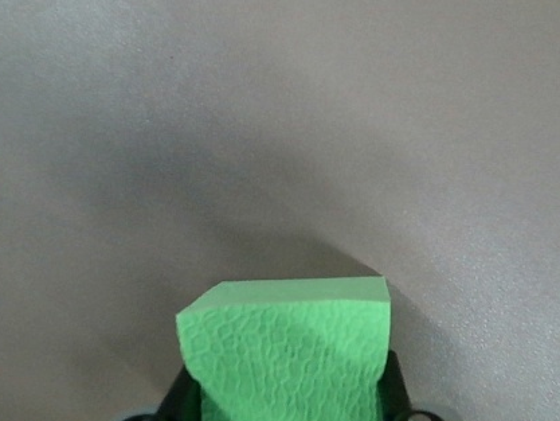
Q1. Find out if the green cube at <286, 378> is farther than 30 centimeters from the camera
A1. no

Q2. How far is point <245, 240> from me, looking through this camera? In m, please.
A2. approx. 0.199 meters

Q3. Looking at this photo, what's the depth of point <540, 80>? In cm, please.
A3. approx. 18.4 centimeters

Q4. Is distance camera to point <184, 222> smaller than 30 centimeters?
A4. yes

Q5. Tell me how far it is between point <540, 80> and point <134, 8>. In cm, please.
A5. approx. 16.0 centimeters

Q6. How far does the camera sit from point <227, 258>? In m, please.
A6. approx. 0.199 meters

